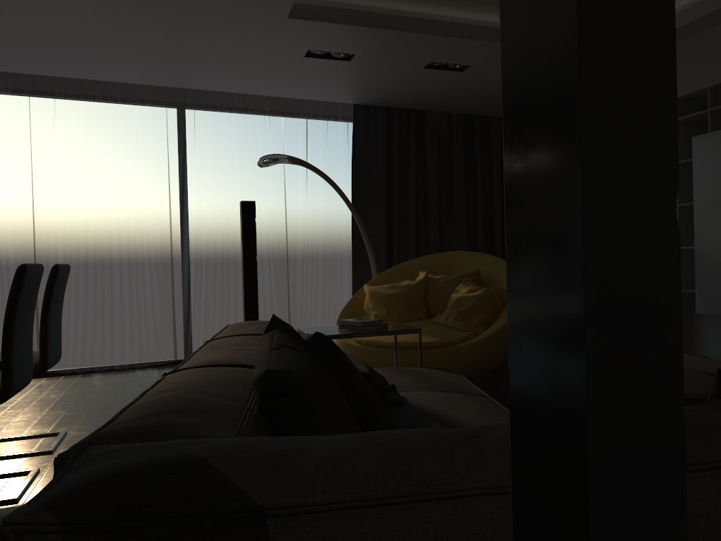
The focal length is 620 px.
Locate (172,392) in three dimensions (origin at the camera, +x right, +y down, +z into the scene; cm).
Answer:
(-39, 25, 134)

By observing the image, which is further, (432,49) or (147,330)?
(147,330)

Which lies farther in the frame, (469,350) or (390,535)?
(469,350)

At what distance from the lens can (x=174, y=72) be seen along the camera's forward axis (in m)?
5.20

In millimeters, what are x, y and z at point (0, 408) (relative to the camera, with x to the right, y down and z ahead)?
(-2427, 936, 4525)

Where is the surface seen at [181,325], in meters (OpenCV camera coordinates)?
(-1.68, 0.52, 6.14)

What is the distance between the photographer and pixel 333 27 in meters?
4.18

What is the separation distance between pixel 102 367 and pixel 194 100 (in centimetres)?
261

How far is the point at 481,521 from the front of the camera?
73 centimetres

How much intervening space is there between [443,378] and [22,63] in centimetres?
424

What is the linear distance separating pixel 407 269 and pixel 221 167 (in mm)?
2229

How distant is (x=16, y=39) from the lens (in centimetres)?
449

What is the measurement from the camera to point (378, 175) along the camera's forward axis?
6411 millimetres

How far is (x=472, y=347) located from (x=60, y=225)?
3.83 metres

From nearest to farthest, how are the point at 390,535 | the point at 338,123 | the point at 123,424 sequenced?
the point at 390,535 < the point at 123,424 < the point at 338,123

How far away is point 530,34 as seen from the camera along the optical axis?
39 centimetres

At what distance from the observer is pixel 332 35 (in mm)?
4323

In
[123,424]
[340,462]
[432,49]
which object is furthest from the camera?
[432,49]

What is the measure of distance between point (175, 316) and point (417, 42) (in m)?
3.43

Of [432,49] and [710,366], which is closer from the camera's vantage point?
[710,366]

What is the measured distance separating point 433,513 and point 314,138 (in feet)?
20.1

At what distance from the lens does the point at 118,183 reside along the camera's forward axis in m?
5.89

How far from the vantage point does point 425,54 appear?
4679 millimetres
